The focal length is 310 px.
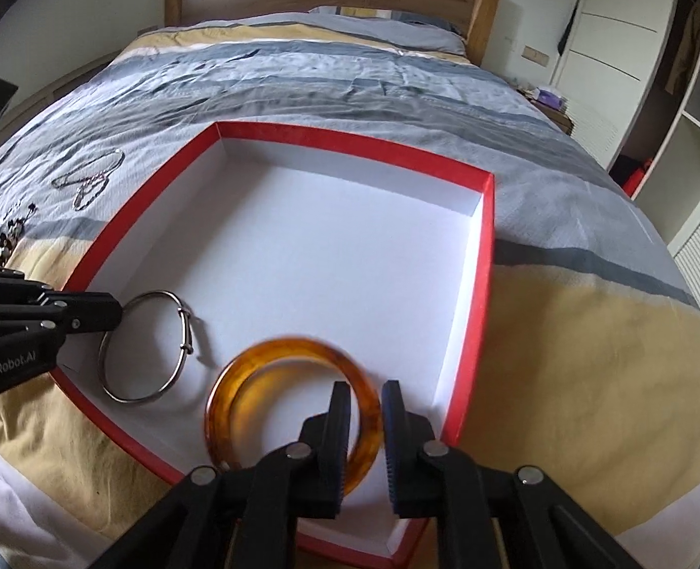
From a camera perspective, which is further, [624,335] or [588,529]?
[624,335]

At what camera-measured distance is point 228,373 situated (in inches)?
4.77

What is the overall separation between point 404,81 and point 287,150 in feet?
1.545

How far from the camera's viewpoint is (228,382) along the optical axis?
12.0 cm

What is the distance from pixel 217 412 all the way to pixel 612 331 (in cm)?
23.7

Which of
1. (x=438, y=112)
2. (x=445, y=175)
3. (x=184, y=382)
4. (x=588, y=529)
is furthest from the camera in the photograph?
(x=438, y=112)

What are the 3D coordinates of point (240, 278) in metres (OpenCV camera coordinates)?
(-0.061, -0.004, 0.166)

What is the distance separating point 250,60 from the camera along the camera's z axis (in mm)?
617

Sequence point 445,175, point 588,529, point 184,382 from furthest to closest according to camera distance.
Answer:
1. point 445,175
2. point 184,382
3. point 588,529

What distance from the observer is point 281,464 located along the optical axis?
0.067m

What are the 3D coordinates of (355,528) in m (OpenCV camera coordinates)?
(0.001, 0.090, 0.089)

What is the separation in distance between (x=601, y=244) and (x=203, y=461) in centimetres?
33.1

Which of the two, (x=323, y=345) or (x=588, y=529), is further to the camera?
(x=323, y=345)

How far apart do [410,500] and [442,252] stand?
14.9 cm

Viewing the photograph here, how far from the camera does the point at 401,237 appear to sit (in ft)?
0.619

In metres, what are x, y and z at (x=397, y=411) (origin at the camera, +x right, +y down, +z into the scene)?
(0.015, 0.040, 0.091)

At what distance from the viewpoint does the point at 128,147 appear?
0.272 m

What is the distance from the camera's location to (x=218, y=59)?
64.8 cm

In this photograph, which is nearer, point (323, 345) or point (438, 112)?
point (323, 345)

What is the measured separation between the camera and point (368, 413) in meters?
0.111

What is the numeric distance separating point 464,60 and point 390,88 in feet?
3.042

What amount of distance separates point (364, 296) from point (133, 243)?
0.150m

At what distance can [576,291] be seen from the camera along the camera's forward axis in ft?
0.556
